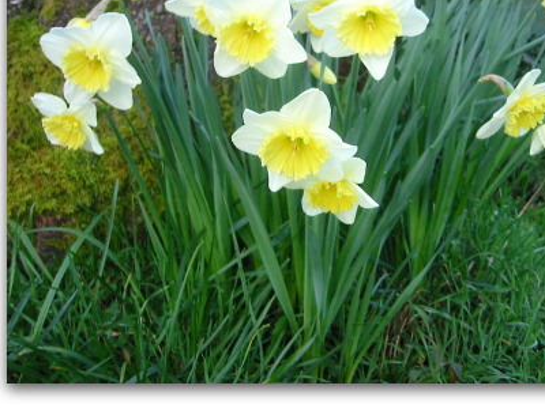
Prompt: Would you say the daffodil flower at (294, 140) is wider than 20cm?
Response: nope

Prompt: I'd like to know the width of the yellow flower center at (293, 153). I need it in centimeters.
Response: 5.2cm or so.

